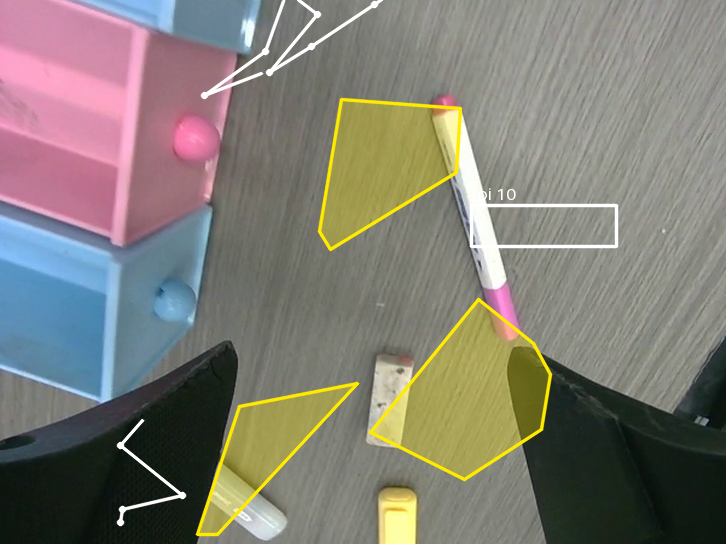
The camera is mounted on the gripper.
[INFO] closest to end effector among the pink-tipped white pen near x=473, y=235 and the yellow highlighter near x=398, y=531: The pink-tipped white pen.
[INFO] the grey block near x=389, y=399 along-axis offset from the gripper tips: 4 centimetres.
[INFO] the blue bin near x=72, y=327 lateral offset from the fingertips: Left 15 centimetres.
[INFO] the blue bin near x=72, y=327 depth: 22 centimetres.
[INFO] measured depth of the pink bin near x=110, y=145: 23 centimetres.
